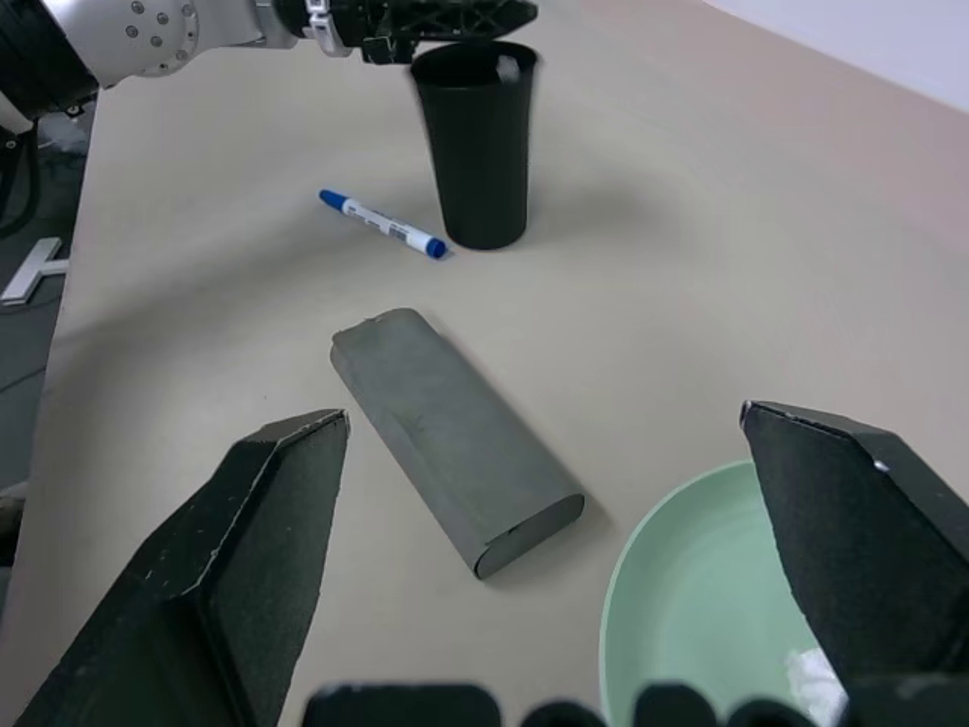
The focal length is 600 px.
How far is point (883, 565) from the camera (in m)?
0.070
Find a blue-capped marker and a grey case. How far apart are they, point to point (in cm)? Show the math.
Blue-capped marker: pixel (352, 208), depth ≈ 43.3 cm
Grey case: pixel (500, 492), depth ≈ 25.0 cm
Offset across the image ≈ 19.5 cm
Depth offset = 43.3 − 25.0 = 18.3 cm
Distance = √(offset across the image² + depth offset²) = √(19.5² + 18.3²) = 26.7 cm
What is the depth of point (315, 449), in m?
0.089
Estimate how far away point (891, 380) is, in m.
0.311
